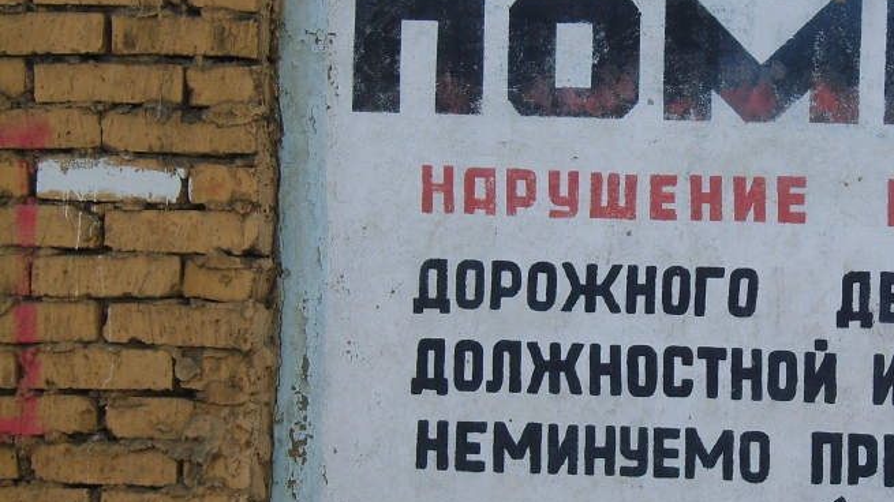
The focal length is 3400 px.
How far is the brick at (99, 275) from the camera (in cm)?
553.2
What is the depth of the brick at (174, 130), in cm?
553.4
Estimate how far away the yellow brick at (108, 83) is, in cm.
552.0
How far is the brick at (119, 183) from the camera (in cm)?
555.7
